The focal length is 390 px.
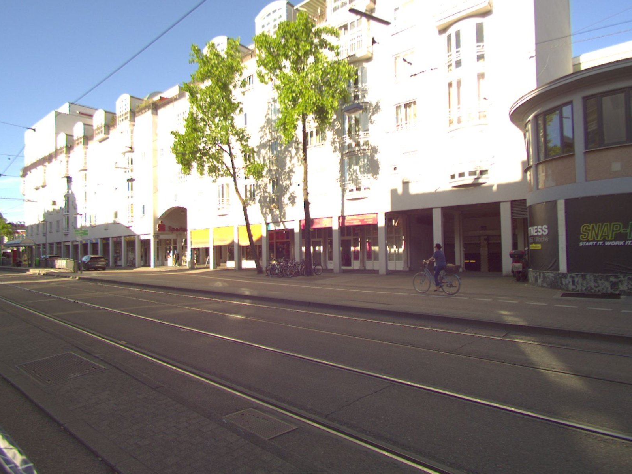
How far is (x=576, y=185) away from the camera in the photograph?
502 inches

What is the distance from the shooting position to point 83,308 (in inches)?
447

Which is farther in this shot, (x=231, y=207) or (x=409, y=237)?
(x=231, y=207)

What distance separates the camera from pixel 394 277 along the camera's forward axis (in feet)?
66.7

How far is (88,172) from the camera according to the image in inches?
1979

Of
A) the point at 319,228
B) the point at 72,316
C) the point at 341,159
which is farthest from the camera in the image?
the point at 319,228

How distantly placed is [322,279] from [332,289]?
5.75 m

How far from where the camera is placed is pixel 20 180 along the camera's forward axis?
69635 mm

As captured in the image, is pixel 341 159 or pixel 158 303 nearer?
pixel 158 303

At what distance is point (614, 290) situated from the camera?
39.3 ft

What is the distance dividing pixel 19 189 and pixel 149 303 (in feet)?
247

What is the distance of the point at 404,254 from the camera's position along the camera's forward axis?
81.6ft

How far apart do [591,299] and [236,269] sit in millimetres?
24149

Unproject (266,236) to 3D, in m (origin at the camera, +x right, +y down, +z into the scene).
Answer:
(-3.64, -0.04, 28.88)

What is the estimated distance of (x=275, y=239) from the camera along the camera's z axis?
3253 centimetres

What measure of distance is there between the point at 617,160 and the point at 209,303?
12944mm

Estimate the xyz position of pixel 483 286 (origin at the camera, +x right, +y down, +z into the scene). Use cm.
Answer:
(625, 179, 1490)

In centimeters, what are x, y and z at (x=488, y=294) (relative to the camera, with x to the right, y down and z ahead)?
(541, 176, 1257)

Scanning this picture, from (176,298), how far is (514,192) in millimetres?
15207

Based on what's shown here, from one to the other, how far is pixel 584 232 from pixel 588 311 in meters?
4.84

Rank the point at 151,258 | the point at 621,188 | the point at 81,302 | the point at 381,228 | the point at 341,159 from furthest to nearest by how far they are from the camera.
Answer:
the point at 151,258 → the point at 341,159 → the point at 381,228 → the point at 81,302 → the point at 621,188

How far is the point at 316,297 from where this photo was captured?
37.4 feet
